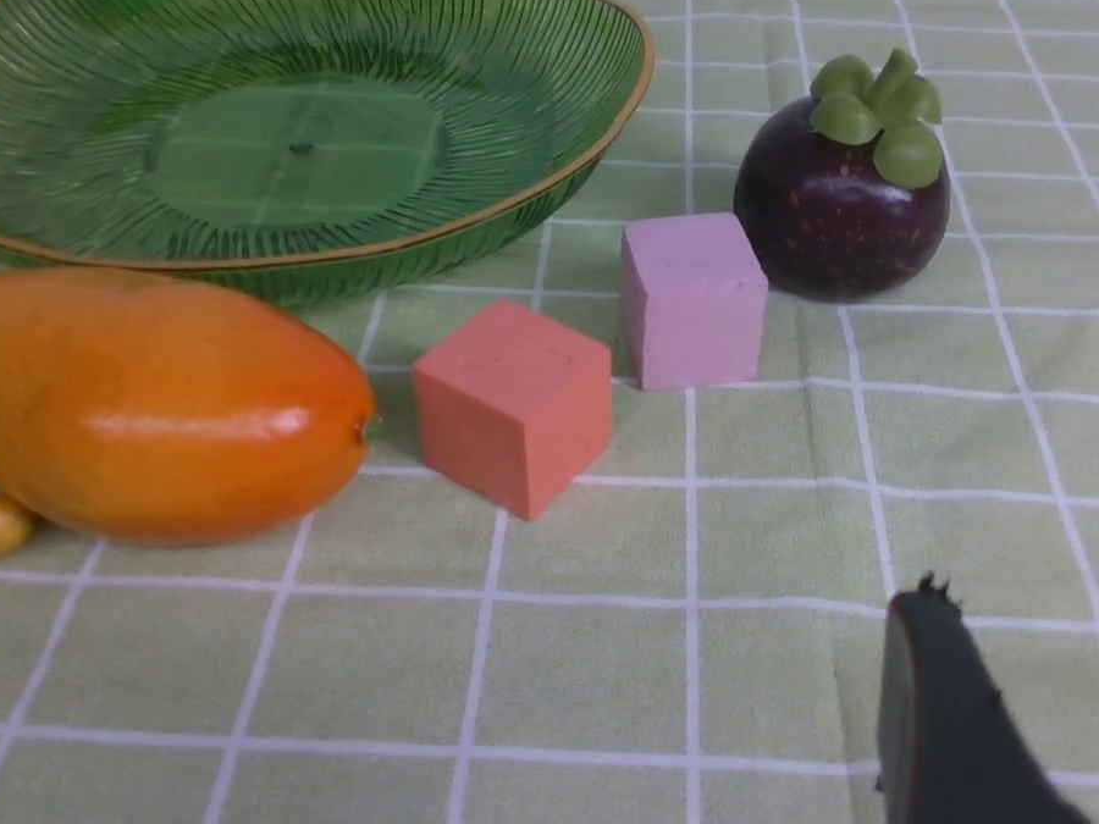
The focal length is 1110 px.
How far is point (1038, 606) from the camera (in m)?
0.26
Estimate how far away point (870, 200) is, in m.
0.31
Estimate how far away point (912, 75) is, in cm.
31.1
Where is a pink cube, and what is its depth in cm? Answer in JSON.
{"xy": [692, 294], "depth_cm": 29.1}
